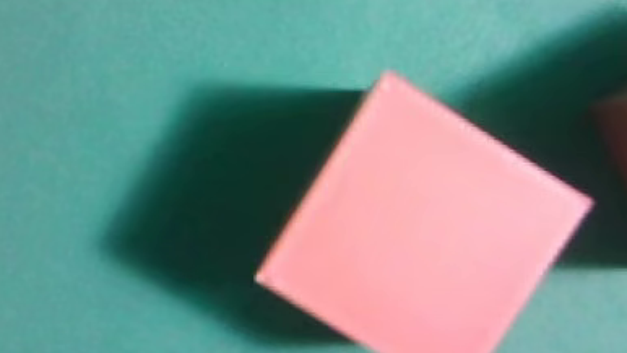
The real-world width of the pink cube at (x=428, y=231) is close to 3.0 centimetres.
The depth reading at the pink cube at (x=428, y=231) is 9.9 centimetres.
